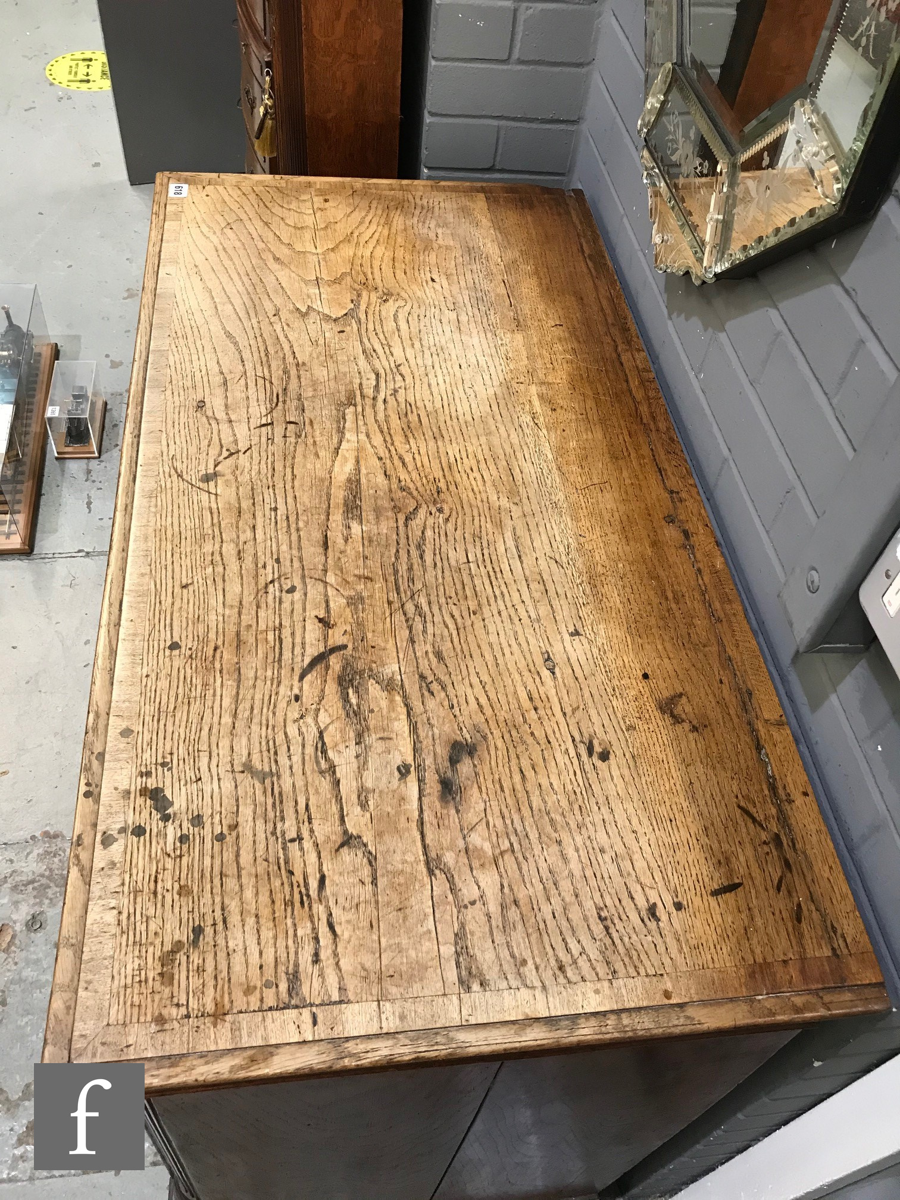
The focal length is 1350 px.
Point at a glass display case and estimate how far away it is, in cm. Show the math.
Location: (76, 411)
Edge pixels: (76, 361), (76, 458)
Apparent size = 458 − 361 = 97 px
Real size ≈ 16.1 cm
Distance from the camera = focal length × real size ÷ apparent size = 1350 × 16.1 ÷ 97 = 224.1 cm
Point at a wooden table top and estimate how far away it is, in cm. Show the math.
Location: (419, 665)
Edge pixels: (318, 183), (505, 1054)
Apparent size = √((505 − 318)² + (1054 − 183)²) = 891 px
Real size ≈ 82.7 cm
Distance from the camera = focal length × real size ÷ apparent size = 1350 × 82.7 ÷ 891 = 125.3 cm
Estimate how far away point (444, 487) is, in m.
1.394
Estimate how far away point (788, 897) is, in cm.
117.8
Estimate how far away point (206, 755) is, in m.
1.197
